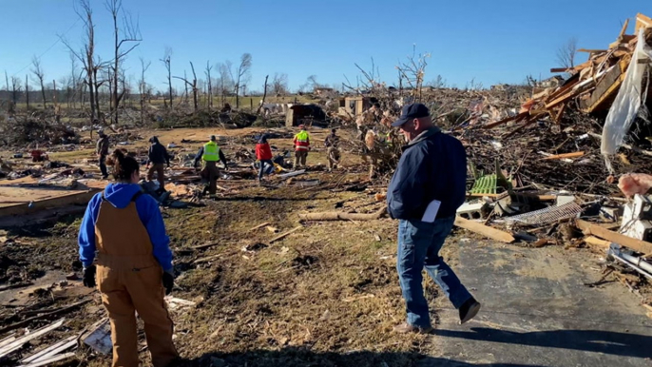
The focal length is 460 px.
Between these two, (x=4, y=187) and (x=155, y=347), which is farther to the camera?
(x=4, y=187)

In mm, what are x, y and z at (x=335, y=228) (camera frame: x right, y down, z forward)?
(159, 797, 8203)

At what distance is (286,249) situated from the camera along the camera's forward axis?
23.8ft

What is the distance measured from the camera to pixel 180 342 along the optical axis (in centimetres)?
443

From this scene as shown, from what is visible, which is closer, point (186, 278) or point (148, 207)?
point (148, 207)

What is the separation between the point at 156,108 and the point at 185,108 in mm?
4783

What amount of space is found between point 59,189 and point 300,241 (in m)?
8.01

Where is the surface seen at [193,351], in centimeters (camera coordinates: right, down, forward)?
(-119, 151, 418)

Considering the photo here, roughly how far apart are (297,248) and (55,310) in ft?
10.8

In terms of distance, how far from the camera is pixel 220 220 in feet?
33.6

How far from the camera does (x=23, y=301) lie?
611 cm

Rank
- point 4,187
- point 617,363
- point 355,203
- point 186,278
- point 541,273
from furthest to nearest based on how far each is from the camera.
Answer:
point 4,187
point 355,203
point 186,278
point 541,273
point 617,363

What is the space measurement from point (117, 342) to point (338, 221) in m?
5.52

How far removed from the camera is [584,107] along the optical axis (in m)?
8.16

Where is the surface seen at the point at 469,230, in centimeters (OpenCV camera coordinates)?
(214, 70, 691)

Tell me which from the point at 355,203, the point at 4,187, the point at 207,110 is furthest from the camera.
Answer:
the point at 207,110

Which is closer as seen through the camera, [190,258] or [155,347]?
[155,347]

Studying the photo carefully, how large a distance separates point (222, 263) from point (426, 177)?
14.8 ft

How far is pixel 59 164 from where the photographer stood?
61.4 feet

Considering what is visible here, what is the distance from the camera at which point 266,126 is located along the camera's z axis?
3781cm

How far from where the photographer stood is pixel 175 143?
92.5 feet

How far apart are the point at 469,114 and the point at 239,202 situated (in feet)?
20.6

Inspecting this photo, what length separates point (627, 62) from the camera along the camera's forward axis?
6809 mm
